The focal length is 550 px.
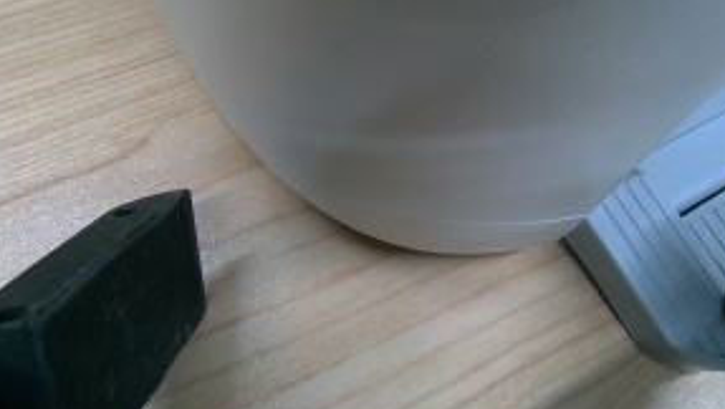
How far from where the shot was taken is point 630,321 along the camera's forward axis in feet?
0.332

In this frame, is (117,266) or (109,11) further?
(109,11)

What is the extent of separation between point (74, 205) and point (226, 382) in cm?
4.6

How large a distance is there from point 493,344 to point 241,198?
0.057 m

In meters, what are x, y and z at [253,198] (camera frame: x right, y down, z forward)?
(-0.022, -0.001, 0.114)

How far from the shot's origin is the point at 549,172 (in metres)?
0.074

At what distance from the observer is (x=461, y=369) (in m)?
0.101

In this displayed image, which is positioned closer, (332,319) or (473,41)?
(473,41)

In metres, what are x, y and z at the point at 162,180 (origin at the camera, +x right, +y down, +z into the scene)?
(-0.040, -0.005, 0.114)

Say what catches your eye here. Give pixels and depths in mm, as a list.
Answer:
- bin (503, 39): 52 mm
- grey ribbed pedal (690, 243): 98 mm

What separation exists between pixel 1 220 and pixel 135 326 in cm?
5.7

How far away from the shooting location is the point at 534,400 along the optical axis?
0.099 metres

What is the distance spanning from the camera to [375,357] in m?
0.101

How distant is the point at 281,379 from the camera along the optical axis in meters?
0.099

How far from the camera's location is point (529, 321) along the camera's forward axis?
4.13 inches

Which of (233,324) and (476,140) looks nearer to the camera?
(476,140)

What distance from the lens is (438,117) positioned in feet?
0.216
